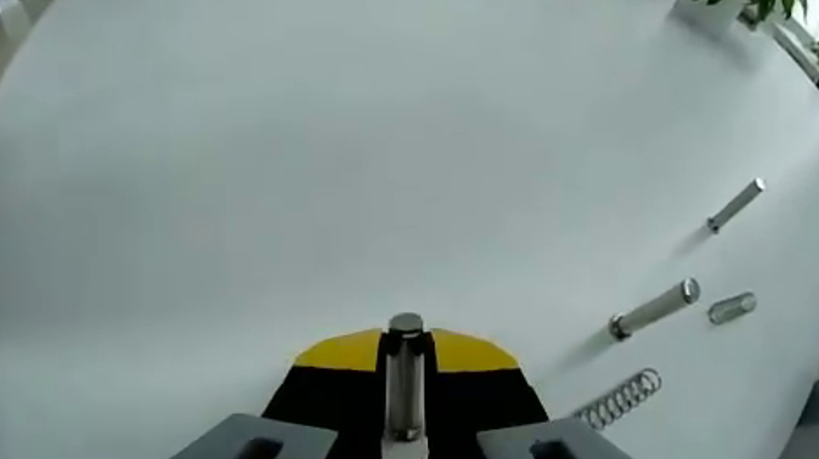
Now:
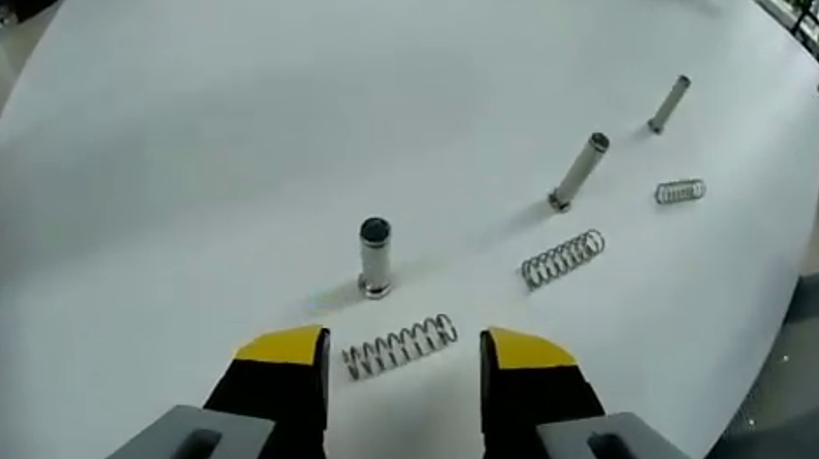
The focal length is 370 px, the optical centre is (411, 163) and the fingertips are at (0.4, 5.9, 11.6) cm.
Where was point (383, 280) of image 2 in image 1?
[411, 423]
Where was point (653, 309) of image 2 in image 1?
[691, 445]
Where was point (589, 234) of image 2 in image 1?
[645, 374]
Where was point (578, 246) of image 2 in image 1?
[635, 389]
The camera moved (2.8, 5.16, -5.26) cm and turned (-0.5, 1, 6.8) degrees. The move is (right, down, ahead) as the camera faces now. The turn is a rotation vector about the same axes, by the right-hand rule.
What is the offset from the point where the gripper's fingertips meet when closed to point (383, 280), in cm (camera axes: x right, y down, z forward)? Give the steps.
In image 1: (411, 423)
Lens distortion: too large to triangulate
Depth ≈ 16.4 cm
Right of the camera ≈ -1.3 cm
Down from the camera ≈ 5.4 cm
From the fingertips = (right, down, depth) − fingertips = (-1.3, 5.4, 16.4) − (0.4, 5.9, 11.6) = (-1.7, -0.5, 4.8) cm
Is that point where the fingertips would close? no
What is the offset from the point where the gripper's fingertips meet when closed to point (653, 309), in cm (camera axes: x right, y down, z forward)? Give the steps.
In image 1: (691, 445)
Lens distortion: too large to triangulate
Depth ≈ 17.6 cm
Right of the camera ≈ 14.7 cm
Down from the camera ≈ 8.9 cm
From the fingertips = (right, down, depth) − fingertips = (14.7, 8.9, 17.6) − (0.4, 5.9, 11.6) = (14.3, 3.0, 6.0) cm
Is that point where the fingertips would close? no
